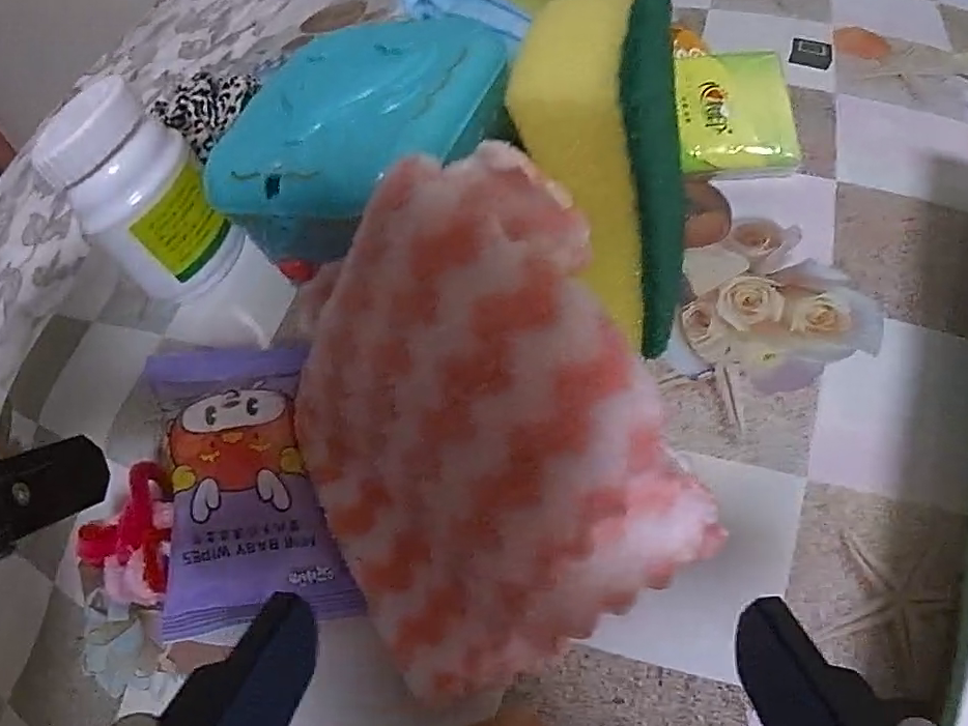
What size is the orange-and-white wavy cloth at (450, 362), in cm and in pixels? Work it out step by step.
Real span ≈ 9.9 cm
Endpoints: (373, 195), (579, 640)
Apparent span = √((579 - 373)² + (640 - 195)²) = 490 px
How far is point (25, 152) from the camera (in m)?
0.436
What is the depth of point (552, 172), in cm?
13.5
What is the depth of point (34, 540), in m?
0.227
